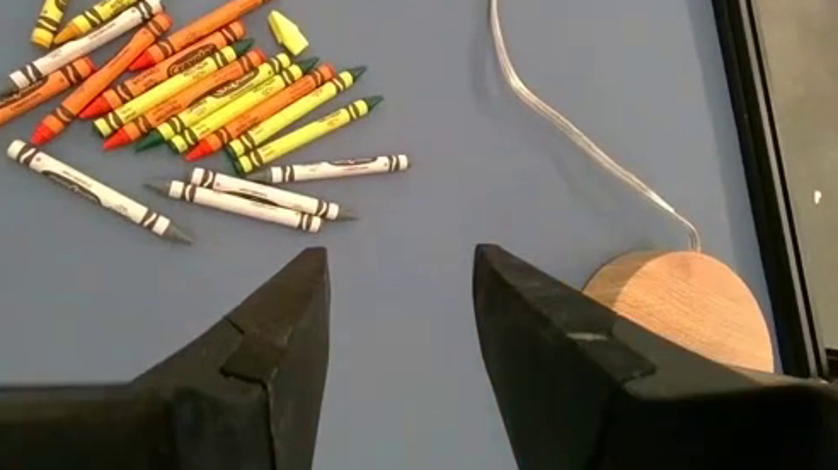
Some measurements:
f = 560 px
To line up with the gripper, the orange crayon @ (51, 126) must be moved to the right in this image.
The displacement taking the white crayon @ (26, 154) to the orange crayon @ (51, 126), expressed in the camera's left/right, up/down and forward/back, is 0.8 cm right, 1.3 cm up and 0.6 cm forward.
